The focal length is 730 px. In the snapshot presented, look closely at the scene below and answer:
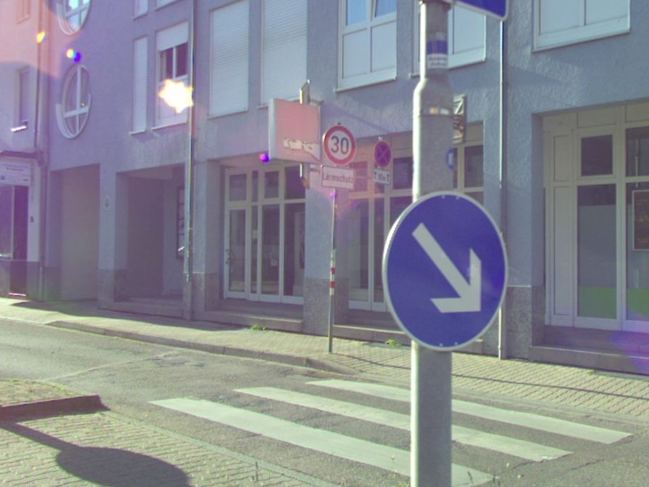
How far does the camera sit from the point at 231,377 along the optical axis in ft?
45.2

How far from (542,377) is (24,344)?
16.0 meters

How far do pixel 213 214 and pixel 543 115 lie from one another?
8191 mm

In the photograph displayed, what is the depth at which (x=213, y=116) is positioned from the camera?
15.7 metres

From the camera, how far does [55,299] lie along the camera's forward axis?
21584 millimetres

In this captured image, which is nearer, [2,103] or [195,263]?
[195,263]

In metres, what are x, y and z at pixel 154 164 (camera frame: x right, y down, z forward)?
(-3.92, -1.80, 17.37)

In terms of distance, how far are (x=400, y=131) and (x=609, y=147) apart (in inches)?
142

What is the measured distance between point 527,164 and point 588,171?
157cm

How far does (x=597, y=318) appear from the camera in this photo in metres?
10.7

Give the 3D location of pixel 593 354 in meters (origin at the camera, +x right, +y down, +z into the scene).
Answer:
(4.07, 1.63, 10.67)

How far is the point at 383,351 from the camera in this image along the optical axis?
13.9 m

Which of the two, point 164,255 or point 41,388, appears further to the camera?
point 164,255

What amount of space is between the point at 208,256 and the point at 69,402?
4506 millimetres

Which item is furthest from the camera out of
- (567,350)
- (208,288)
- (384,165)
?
(208,288)

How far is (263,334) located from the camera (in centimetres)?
1668

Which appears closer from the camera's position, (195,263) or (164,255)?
(195,263)

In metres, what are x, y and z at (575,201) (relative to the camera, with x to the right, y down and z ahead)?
(3.90, -0.63, 10.94)

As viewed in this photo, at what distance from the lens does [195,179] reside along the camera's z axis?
52.2 ft

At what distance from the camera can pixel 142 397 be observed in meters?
12.7

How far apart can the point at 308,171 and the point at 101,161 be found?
852 cm

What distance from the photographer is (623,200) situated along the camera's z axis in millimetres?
12079

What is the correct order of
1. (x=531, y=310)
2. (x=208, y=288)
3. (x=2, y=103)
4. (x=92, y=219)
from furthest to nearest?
(x=2, y=103) > (x=92, y=219) > (x=208, y=288) > (x=531, y=310)
